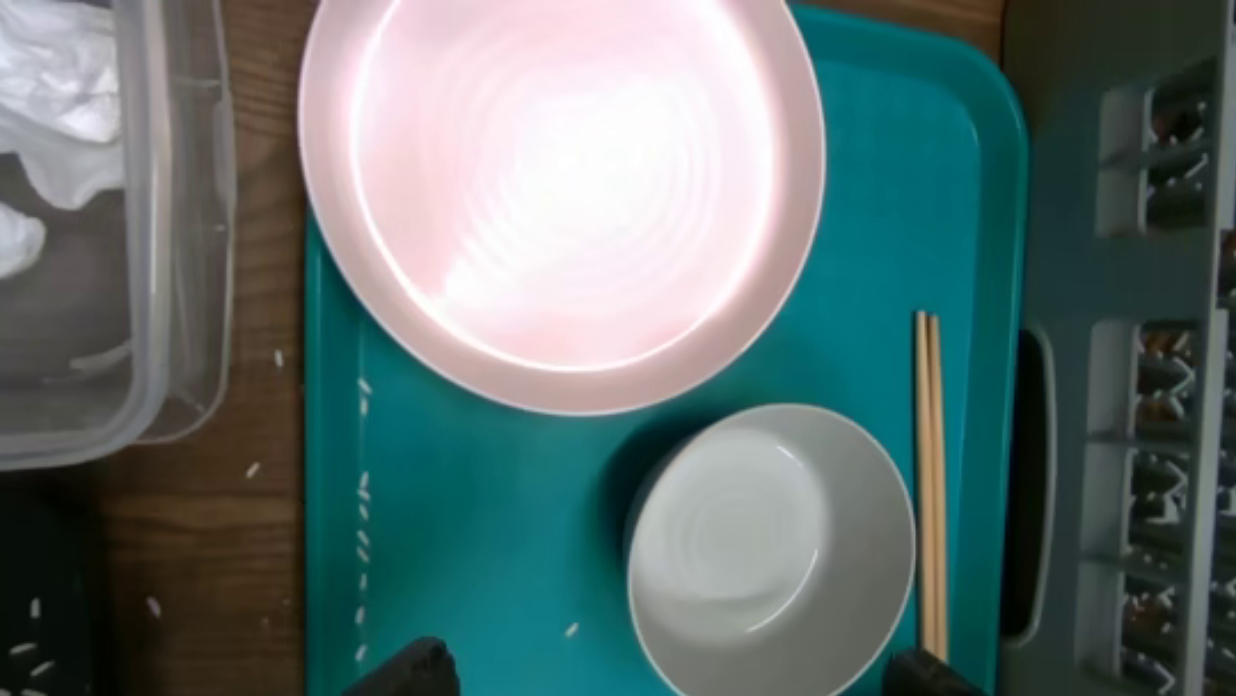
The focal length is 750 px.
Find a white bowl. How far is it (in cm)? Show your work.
Pixel: (767, 562)
Edge pixels: (628, 563), (914, 563)
Apparent size = 914 - 628 = 286 px
Actual size ~ 11.5 cm
Distance = focal length * actual size / apparent size = 750 * 11.5 / 286 = 30.2 cm
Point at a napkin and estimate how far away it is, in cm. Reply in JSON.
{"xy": [19, 115], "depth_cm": 20.4}
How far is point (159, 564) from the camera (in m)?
0.25
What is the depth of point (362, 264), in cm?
24.7
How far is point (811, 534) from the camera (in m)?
0.33
